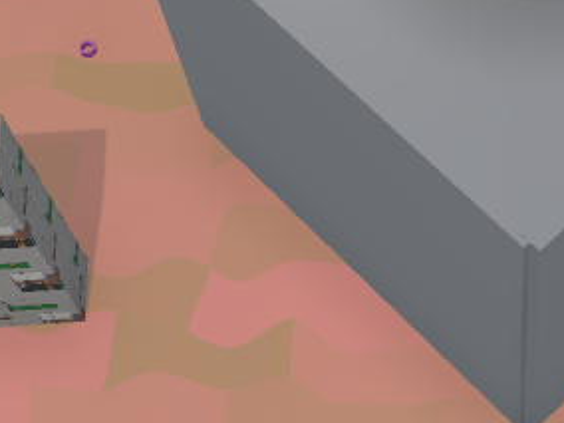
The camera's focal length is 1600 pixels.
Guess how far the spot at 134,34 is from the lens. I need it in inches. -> 40.5 inches
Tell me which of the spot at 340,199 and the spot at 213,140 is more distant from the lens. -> The spot at 213,140
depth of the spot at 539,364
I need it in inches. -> 31.0 inches
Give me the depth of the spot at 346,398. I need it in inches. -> 35.7 inches
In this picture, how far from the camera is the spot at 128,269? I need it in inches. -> 37.7 inches
